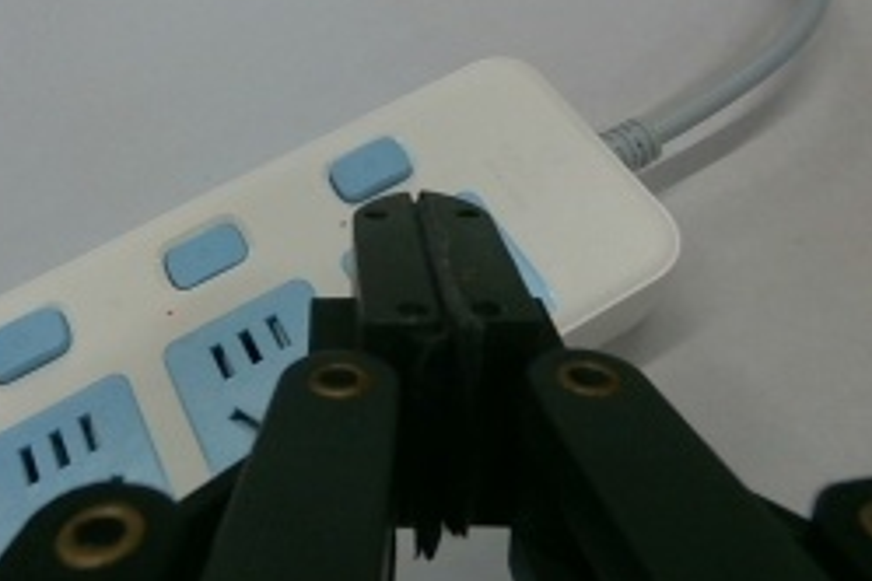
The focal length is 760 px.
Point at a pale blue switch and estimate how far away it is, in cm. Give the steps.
Pixel: (372, 169)
Edges: (334, 187), (403, 153)
Apparent size = sqrt((403 - 334)^2 + (187 - 153)^2) = 77 px
True size: about 1.8 cm
Distance = focal length * true size / apparent size = 760 * 1.8 / 77 = 17.8 cm
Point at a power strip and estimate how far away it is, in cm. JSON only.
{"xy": [99, 379], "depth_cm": 15.7}
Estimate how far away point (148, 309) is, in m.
0.165
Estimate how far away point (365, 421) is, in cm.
6.6
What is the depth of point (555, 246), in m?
0.165
